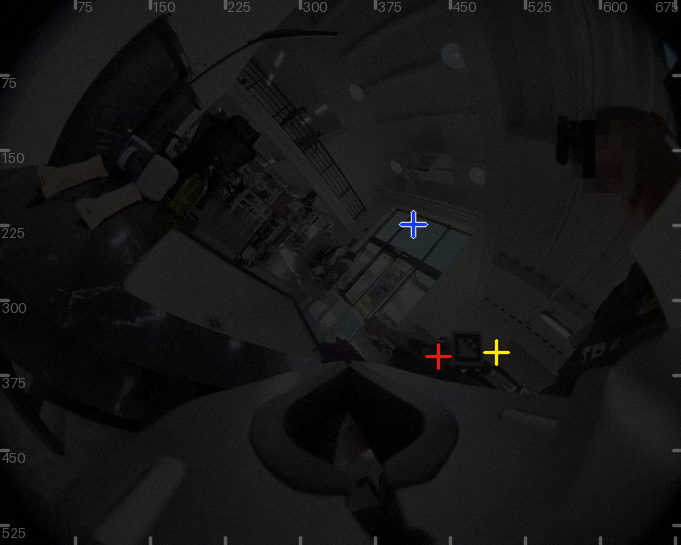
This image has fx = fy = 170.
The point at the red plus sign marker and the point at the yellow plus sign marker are 3.8 m apart.
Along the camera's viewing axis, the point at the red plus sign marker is 0.3 m out.
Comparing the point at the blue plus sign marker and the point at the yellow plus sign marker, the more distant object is the point at the blue plus sign marker.
